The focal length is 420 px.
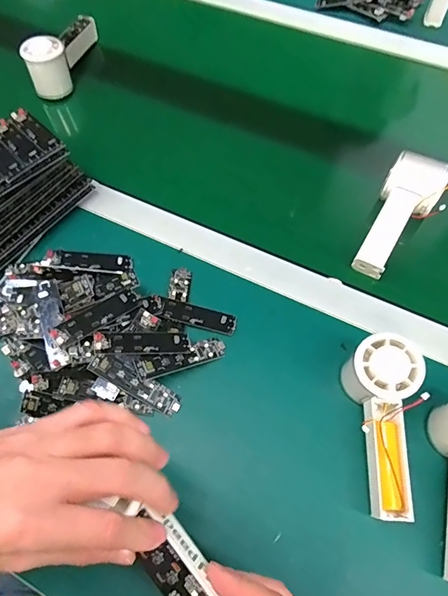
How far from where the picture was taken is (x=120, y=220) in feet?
1.67

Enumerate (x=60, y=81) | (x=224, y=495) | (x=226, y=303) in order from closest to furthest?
(x=224, y=495), (x=226, y=303), (x=60, y=81)

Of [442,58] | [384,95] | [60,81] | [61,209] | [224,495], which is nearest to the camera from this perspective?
[224,495]

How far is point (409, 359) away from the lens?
35.7cm

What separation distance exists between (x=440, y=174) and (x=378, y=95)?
2.073ft

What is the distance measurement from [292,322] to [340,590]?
9.69 inches

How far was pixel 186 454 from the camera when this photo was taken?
0.41 meters

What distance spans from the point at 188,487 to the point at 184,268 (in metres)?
0.23

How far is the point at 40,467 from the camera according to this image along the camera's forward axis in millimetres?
197

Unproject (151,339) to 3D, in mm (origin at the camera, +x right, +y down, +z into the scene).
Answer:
(-72, 42, 402)

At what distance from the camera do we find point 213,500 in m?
0.40

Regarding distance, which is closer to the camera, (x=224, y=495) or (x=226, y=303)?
(x=224, y=495)

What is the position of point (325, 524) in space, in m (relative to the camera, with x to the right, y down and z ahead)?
(0.094, 0.212, 0.373)

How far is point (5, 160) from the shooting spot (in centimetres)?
46.5

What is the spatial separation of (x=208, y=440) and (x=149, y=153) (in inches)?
24.14

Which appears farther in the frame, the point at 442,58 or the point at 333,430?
the point at 442,58

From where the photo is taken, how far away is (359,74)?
0.98 m

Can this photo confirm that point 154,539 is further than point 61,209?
No

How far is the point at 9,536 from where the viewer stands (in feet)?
0.59

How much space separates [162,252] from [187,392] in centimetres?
16.6

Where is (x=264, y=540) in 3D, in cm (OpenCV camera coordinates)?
(3.9, 23.2, 37.9)

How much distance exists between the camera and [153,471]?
217 millimetres

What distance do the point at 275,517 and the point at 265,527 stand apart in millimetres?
14
